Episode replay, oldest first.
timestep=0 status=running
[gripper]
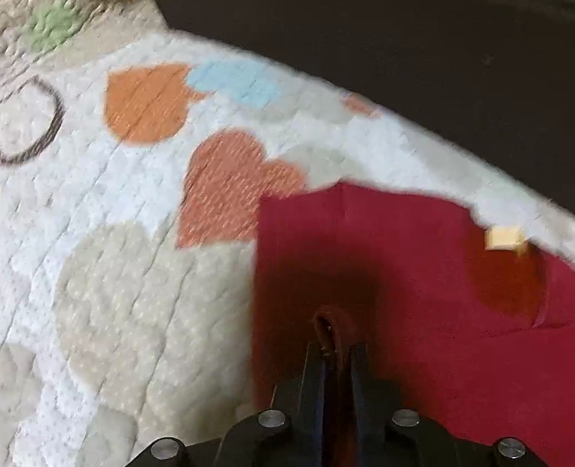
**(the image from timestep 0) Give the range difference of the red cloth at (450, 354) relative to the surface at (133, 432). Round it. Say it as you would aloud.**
Two inches

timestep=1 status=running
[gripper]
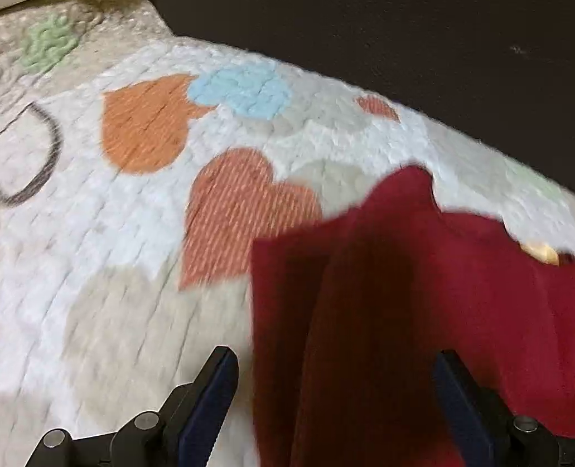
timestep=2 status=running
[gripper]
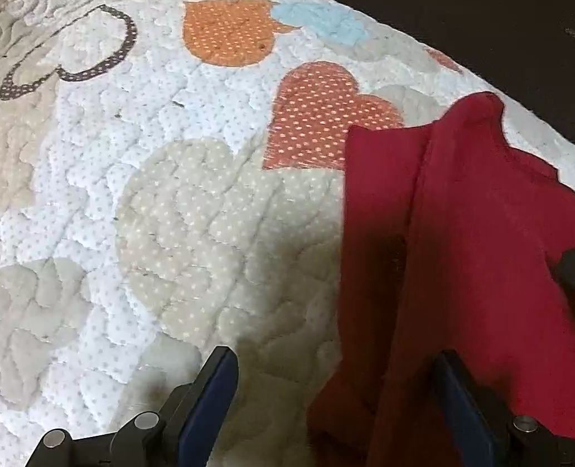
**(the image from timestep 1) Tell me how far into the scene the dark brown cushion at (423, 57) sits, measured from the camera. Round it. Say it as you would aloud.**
Eleven inches

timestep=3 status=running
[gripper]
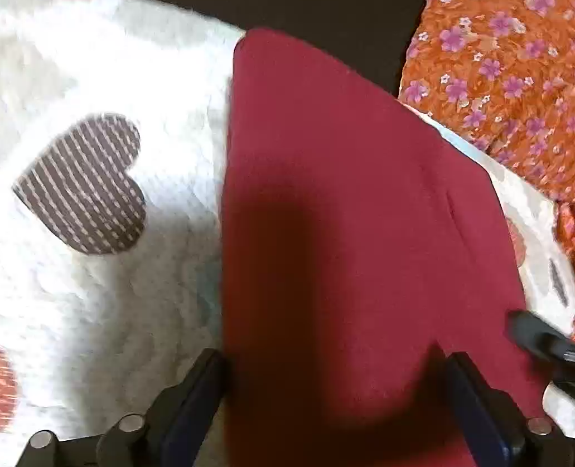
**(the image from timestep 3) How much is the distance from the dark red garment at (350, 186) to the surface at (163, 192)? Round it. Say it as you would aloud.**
Four inches

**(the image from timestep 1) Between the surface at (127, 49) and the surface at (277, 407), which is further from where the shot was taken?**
The surface at (127, 49)

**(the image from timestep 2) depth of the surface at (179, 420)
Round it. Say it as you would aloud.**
Three inches

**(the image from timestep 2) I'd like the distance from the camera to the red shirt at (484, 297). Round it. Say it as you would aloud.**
Five inches

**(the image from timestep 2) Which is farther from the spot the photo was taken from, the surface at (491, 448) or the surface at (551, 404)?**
The surface at (551, 404)

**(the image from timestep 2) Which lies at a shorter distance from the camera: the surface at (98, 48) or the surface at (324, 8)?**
The surface at (98, 48)

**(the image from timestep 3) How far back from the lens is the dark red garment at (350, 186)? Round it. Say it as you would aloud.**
Six inches

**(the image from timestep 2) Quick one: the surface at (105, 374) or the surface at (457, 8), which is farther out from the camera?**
The surface at (457, 8)

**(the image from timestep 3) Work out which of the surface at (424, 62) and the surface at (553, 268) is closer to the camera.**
The surface at (424, 62)

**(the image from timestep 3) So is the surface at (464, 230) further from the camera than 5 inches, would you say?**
Yes

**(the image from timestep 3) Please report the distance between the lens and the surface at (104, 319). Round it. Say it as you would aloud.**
Five inches

